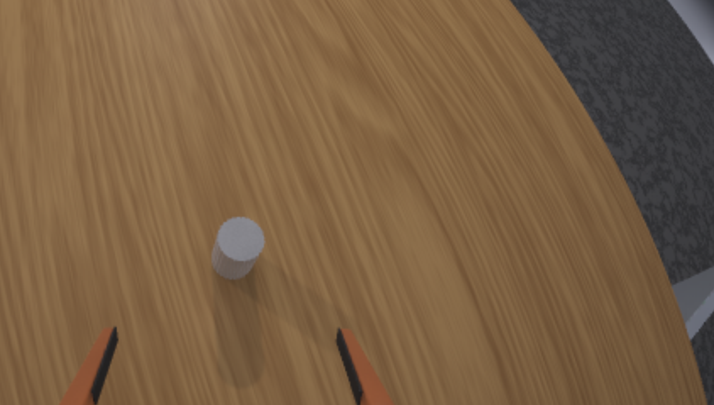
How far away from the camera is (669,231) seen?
182.2 cm

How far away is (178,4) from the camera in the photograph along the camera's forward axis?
0.883 ft

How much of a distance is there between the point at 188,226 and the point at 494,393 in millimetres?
181

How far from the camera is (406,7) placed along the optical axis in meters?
0.347

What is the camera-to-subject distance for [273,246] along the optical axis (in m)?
0.223

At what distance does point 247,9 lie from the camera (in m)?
0.287

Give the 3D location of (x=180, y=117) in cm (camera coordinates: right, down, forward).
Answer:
(-9.2, -4.5, 23.4)

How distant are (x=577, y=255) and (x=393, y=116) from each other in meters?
0.156

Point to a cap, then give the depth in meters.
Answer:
[237, 248], 0.188 meters

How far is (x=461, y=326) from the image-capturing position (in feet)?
0.799

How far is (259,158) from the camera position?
241 millimetres

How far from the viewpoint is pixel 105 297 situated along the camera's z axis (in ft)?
0.597

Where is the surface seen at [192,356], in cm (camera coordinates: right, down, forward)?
(-6.8, 6.7, 18.7)
